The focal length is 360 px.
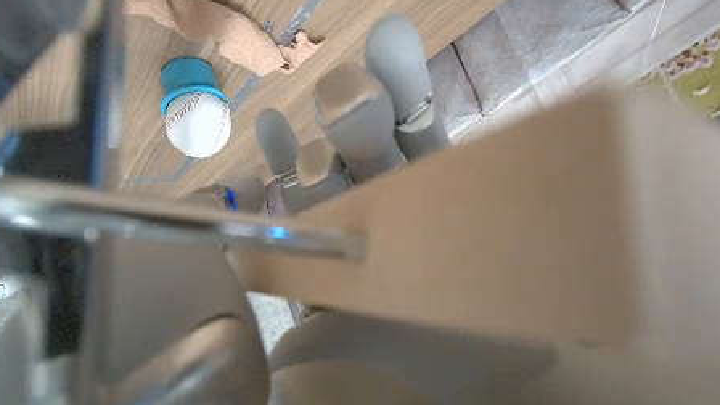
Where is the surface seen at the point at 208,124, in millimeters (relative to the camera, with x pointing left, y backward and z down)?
(169, -382, -79)

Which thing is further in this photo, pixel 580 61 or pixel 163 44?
pixel 580 61

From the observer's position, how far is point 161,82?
0.40m

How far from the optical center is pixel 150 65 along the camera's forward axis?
38.4 cm

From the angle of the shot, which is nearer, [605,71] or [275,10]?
[275,10]

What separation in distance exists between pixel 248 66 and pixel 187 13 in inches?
4.21

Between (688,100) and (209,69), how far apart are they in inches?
20.18

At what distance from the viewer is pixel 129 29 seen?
1.095 feet

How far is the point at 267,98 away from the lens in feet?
1.74

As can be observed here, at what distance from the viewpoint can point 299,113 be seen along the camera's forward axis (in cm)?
61.1

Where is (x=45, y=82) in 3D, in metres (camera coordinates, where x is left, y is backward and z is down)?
(0.334, -0.354, -0.117)

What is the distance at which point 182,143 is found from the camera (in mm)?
385

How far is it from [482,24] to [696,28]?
0.24 m

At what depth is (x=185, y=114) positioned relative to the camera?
370 millimetres

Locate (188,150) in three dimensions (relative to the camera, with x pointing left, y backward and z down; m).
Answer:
(0.196, -0.391, -0.055)

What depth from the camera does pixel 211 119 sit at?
1.259 feet

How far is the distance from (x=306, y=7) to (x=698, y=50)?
15.83 inches

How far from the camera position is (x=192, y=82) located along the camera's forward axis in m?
0.38

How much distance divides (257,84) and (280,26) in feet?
0.35

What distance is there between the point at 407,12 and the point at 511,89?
18.0 centimetres
